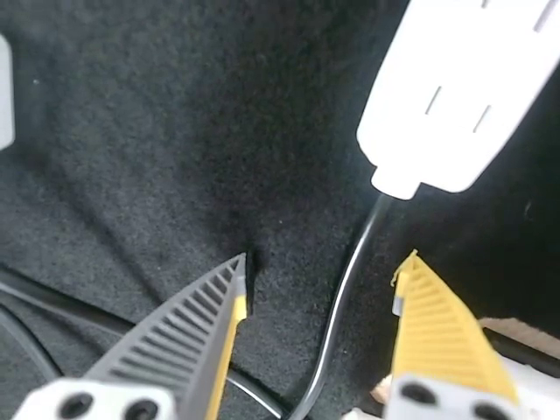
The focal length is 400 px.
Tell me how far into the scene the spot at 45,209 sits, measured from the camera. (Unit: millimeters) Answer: 122mm
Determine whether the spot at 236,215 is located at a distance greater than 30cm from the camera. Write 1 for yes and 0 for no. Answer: 0
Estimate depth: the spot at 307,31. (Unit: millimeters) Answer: 100mm
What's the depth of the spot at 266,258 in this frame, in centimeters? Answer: 12.8cm
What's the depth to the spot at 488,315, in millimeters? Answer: 135mm
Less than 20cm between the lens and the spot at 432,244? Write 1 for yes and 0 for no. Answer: 1
